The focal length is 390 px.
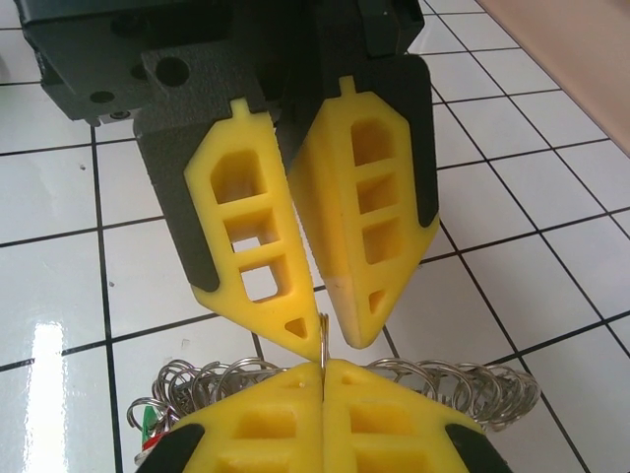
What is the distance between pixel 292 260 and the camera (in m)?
0.089

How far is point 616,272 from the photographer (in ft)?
1.238

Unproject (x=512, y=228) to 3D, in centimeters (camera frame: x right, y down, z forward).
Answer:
(19.9, -1.3, 38.9)

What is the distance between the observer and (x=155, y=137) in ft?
0.249

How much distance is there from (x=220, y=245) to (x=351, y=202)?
0.032 meters

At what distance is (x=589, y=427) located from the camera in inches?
11.48

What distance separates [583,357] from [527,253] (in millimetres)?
101

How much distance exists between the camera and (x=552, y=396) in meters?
0.301

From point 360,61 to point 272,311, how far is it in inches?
2.34

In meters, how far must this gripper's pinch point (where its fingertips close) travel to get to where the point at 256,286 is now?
0.226

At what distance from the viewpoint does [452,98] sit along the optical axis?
492 millimetres

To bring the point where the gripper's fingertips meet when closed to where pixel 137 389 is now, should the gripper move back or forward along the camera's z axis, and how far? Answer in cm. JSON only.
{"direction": "forward", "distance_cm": 16.7}

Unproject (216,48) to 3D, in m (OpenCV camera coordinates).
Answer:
(-0.020, -0.039, 0.079)

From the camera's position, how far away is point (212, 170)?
0.263ft

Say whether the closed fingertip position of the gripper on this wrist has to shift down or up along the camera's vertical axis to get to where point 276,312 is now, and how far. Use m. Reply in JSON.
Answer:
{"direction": "up", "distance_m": 0.018}

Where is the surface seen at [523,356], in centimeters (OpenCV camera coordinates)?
(17.0, 9.4, 31.5)

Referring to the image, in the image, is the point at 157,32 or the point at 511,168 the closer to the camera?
the point at 157,32

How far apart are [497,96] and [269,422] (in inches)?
21.81

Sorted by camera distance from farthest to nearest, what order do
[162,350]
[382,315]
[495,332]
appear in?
1. [495,332]
2. [162,350]
3. [382,315]

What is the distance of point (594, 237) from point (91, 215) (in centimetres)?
48.4

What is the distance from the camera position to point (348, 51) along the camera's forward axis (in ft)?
0.277

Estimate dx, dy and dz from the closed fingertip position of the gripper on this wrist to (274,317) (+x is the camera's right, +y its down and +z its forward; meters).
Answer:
(-0.011, -0.017, -0.003)

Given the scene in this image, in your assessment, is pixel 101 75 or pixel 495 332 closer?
pixel 101 75

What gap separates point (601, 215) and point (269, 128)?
46.5cm

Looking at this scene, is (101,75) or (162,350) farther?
(162,350)

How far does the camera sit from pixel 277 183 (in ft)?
0.279

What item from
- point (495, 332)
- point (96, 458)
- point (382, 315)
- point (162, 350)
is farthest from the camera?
point (495, 332)
